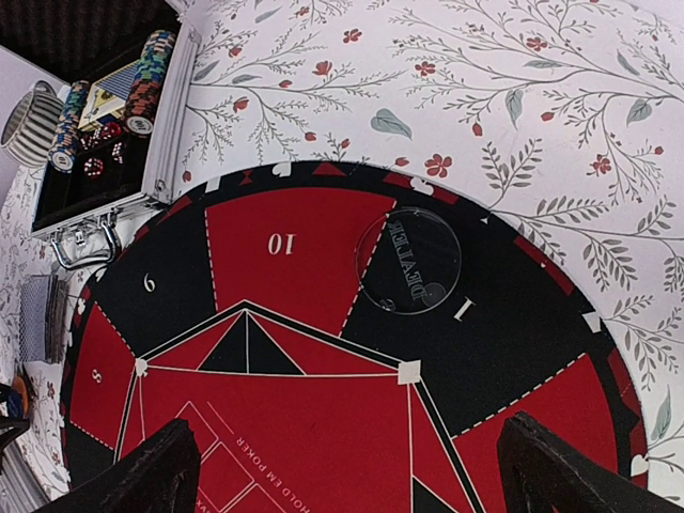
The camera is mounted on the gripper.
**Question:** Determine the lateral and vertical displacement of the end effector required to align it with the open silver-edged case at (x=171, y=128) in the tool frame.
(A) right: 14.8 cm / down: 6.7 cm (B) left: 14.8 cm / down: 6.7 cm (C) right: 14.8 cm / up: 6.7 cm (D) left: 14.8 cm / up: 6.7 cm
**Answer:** (D) left: 14.8 cm / up: 6.7 cm

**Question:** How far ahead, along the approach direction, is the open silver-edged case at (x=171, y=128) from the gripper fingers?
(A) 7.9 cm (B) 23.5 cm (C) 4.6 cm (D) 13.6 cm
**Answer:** (B) 23.5 cm

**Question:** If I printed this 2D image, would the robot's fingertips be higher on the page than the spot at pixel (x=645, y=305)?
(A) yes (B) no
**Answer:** (B) no

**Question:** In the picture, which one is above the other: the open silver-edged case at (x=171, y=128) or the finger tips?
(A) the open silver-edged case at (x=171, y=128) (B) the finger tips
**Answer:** (A) the open silver-edged case at (x=171, y=128)

